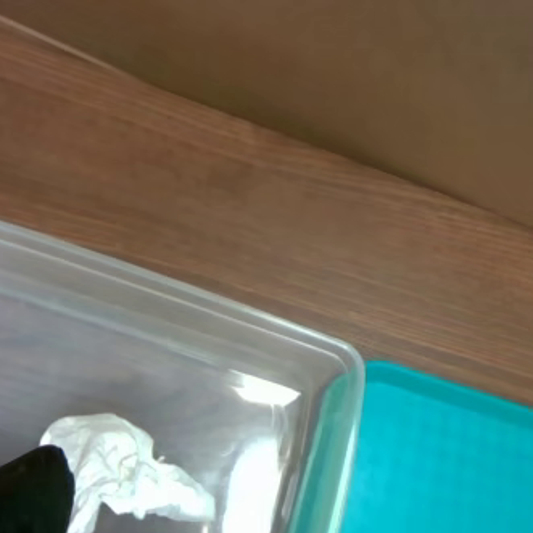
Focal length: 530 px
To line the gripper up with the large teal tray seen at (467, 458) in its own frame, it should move 11.8 cm right and 23.8 cm down.
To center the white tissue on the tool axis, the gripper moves 12.0 cm left and 16.8 cm down.
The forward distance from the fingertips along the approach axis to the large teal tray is 25.3 cm.
